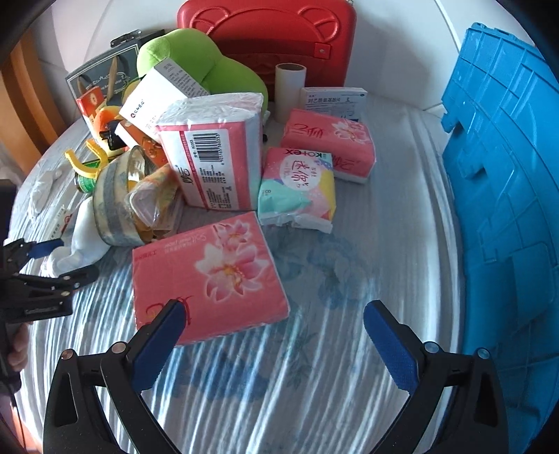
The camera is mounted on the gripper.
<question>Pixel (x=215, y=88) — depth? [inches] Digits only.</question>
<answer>8.4</answer>
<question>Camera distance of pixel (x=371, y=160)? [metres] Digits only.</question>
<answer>0.224</answer>
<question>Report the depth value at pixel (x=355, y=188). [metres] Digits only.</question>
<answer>0.256</answer>
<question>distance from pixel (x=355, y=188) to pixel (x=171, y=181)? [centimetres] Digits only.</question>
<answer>21.6</answer>
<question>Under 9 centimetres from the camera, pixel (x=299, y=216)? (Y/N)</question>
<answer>N</answer>
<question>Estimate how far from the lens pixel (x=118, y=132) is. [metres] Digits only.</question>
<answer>0.185</answer>
